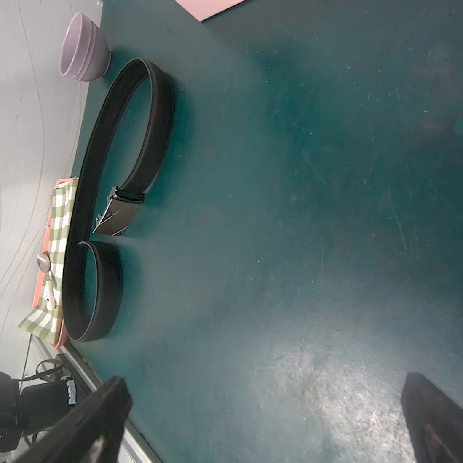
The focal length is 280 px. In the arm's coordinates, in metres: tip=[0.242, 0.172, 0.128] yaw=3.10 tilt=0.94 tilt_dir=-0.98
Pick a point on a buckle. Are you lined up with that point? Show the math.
Buckle: pixel (114, 212)
Going straight down, the gripper lands at: (375, 354)
Error right in the picture ≈ -0.349 m
Error up in the picture ≈ 0.154 m
Picture right, in the arm's axes = (cos(yaw), sin(yaw)) = (cos(3.10), sin(3.10)) = (-0.999, 0.042)
Picture up, in the arm's axes = (-sin(yaw), cos(yaw)) = (-0.042, -0.999)
Move = error right × picture right + error up × picture up = -0.349 × (-0.999, 0.042) + 0.154 × (-0.042, -0.999) = (0.342, -0.169) m
Target = tip + move = (0.242, 0.172) + (0.342, -0.169) = (0.584, 0.003) m
Length of the move = √(0.342² + (-0.169)²) = 0.381 m
Lined up (within 0.02 m)? 0.381 ≥ 0.02, so no
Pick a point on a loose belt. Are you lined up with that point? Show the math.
Loose belt: pixel (158, 131)
Going straight down, the gripper lands at: (375, 354)
Error right in the picture ≈ -0.253 m
Error up in the picture ≈ 0.243 m
Picture right, in the arm's axes = (cos(yaw), sin(yaw)) = (cos(3.10), sin(3.10)) = (-0.999, 0.042)
Picture up, in the arm's axes = (-sin(yaw), cos(yaw)) = (-0.042, -0.999)
Move = error right × picture right + error up × picture up = -0.253 × (-0.999, 0.042) + 0.243 × (-0.042, -0.999) = (0.243, -0.253) m
Target = tip + move = (0.242, 0.172) + (0.243, -0.253) = (0.485, -0.081) m
Length of the move = √(0.243² + (-0.253)²) = 0.351 m
Lined up (within 0.02 m)? 0.351 ≥ 0.02, so no
